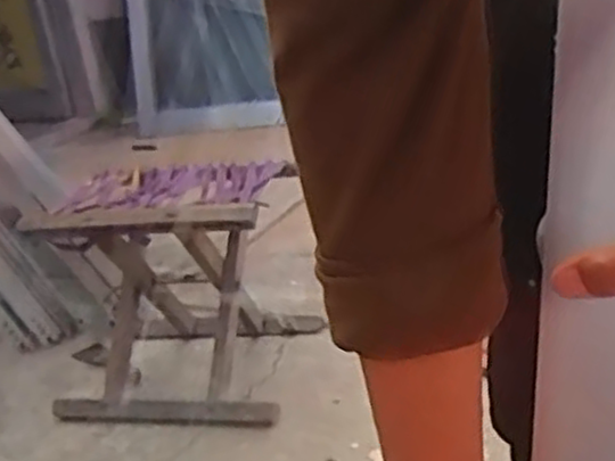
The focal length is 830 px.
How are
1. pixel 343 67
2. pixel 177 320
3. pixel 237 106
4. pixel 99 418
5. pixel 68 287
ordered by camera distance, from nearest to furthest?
pixel 343 67
pixel 99 418
pixel 177 320
pixel 68 287
pixel 237 106

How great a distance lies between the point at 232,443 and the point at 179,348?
24.5cm

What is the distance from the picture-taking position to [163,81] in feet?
8.445

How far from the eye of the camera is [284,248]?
145.1 cm

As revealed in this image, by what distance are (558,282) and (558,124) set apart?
7.5 cm

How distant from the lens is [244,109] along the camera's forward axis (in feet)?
8.972

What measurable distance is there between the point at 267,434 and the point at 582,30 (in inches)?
26.38

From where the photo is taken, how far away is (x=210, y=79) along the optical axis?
2.684m

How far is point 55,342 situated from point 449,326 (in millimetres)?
1013

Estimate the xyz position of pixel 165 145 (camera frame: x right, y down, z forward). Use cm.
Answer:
(-41.1, -24.8, 238.9)

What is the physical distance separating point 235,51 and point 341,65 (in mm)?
2486

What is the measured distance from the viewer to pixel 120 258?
1.051m

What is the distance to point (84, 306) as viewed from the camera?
1494 mm

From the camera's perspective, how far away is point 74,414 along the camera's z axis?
3.361 ft

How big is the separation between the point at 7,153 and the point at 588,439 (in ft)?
3.347

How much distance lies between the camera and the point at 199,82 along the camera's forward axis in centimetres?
265.9

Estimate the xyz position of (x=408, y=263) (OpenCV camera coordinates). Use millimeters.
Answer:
(41, 13, 341)

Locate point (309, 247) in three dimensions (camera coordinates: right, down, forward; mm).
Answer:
(3, 29, 1440)

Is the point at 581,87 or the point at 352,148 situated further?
the point at 581,87

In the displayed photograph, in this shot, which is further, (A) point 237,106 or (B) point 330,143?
(A) point 237,106

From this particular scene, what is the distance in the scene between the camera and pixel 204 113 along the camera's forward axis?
8.724ft

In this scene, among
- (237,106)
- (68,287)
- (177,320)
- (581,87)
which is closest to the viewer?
(581,87)

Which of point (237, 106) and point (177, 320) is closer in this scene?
point (177, 320)
